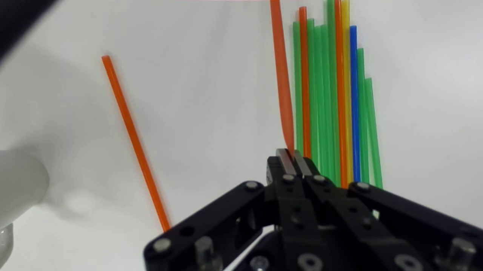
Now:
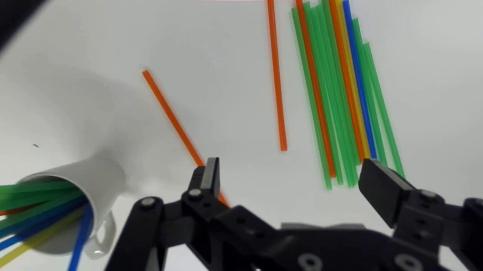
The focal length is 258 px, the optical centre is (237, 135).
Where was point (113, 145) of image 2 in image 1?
[42, 139]
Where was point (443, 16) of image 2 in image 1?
[451, 66]
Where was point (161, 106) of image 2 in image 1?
[116, 102]
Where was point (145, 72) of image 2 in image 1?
[105, 57]
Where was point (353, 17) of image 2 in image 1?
[358, 46]
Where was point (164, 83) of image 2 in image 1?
[126, 75]
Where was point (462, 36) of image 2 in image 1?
[467, 91]
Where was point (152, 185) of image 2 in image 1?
[82, 200]
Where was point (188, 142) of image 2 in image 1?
[142, 153]
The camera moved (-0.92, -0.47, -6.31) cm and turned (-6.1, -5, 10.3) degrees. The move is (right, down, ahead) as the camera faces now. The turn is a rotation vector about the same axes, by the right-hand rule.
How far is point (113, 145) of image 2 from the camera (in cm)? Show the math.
In image 1: (42, 139)
Lens distortion: small
Without the rotation = (42, 139) rotated by (6.1, 5, -10.3) degrees = (77, 143)
Disparity in x = 77 − 113 = -36 px
Pixels from centre = 77 − 237 = -160 px
Depth = (focal length × move right − pixels from centre × move ahead) / disparity = (258 × (-0.92) − (-160) × (-6.31)) / (-36) = (-237.36 − 1009.6) / (-36) = -1246.96 / (-36) = 34.6 cm
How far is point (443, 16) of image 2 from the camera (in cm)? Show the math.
In image 1: (451, 66)
Lens distortion: small
Without the rotation = (451, 66) rotated by (6.1, 5, -10.3) degrees = (482, -16)
Disparity in x = 482 − 443 = 39 px
Pixels from centre = 482 − 237 = 245 px
Depth = (focal length × move right − pixels from centre × move ahead) / disparity = (258 × (-0.92) − 245 × (-6.31)) / 39 = (-237.36 − (-1545.95)) / 39 = 1308.59 / 39 = 33.6 cm
